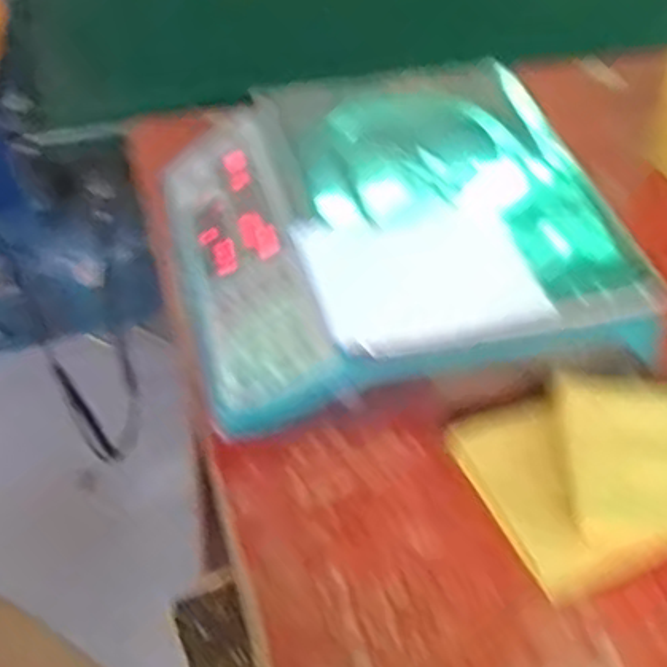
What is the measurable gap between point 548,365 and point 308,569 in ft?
0.766

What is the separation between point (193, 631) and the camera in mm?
1132

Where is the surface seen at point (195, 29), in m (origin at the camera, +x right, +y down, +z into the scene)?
(-0.180, -0.394, 1.173)

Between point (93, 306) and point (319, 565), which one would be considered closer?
point (319, 565)

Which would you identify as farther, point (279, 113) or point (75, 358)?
point (75, 358)

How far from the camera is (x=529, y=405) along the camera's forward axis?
2.182 feet

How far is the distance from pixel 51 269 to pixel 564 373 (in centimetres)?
99.0

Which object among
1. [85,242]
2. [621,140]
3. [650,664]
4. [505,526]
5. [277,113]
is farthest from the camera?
[85,242]

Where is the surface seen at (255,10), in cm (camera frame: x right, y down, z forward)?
(-10.4, -43.1, 120.8)

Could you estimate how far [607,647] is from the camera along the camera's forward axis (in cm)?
56.8

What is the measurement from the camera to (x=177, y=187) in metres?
0.775

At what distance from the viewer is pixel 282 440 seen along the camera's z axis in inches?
25.16

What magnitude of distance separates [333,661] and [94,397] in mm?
1130

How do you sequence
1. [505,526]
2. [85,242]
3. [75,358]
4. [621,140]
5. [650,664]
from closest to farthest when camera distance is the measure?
[650,664] < [505,526] < [621,140] < [85,242] < [75,358]

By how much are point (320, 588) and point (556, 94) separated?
1.888 feet

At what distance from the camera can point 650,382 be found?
0.670 m

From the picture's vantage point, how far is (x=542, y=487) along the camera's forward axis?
2.069 feet

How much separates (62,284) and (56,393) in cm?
35.1

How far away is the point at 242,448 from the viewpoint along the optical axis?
633 millimetres

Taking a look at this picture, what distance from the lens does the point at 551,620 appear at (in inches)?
22.76

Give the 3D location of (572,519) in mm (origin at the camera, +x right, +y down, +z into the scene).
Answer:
(160, 125, 617)

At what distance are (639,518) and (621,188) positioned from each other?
13.29 inches

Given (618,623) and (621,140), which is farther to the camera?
(621,140)
